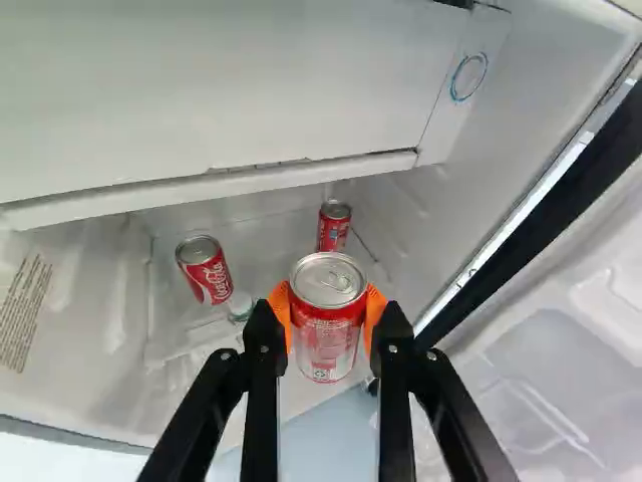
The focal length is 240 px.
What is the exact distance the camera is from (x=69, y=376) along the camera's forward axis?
182 millimetres

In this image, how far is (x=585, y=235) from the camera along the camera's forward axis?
0.184 m

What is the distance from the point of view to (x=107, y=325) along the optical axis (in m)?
0.245

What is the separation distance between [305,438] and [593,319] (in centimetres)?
62.5

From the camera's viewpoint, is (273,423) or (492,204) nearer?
(273,423)

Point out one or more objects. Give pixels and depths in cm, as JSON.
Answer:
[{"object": "red can", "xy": [327, 316], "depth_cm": 16.5}, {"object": "white-lettered can", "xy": [207, 274], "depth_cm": 32.1}]

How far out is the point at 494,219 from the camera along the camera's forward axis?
0.260m

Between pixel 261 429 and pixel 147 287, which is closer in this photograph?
pixel 261 429

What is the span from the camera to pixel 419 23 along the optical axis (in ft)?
0.557

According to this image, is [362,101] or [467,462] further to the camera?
[362,101]

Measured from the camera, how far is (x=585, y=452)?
21.7 centimetres

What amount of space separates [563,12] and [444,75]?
86 mm

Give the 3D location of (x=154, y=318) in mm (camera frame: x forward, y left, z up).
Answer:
(358, 264, -99)

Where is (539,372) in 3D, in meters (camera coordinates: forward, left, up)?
(0.229, -0.200, -0.115)

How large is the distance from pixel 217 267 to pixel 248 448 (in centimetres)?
27.7

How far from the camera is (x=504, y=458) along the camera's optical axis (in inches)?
3.19

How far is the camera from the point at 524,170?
0.724ft

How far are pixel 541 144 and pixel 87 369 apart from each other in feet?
1.438
